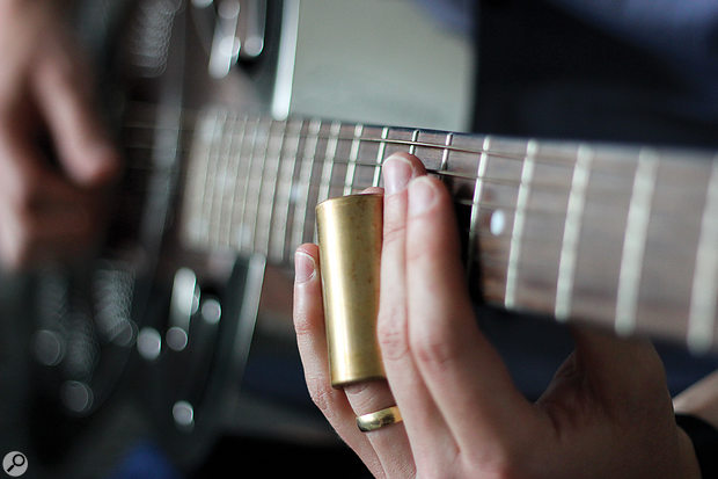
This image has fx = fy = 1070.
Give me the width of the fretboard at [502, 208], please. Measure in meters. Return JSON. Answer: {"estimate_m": 0.045}
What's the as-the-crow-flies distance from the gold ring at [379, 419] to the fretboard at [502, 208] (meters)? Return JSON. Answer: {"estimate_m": 0.085}
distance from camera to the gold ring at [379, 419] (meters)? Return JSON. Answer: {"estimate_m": 0.352}
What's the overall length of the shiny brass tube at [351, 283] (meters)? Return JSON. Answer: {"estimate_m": 0.058}
